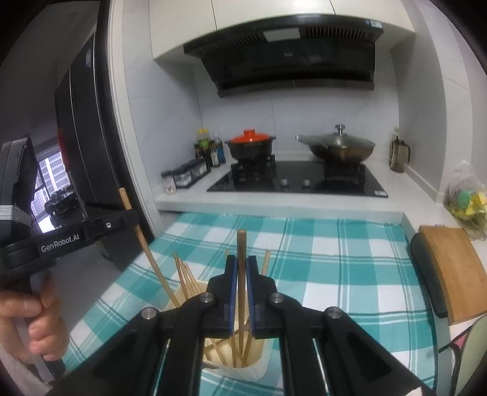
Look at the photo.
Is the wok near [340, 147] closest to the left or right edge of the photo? right
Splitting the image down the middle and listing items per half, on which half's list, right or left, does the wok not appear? left
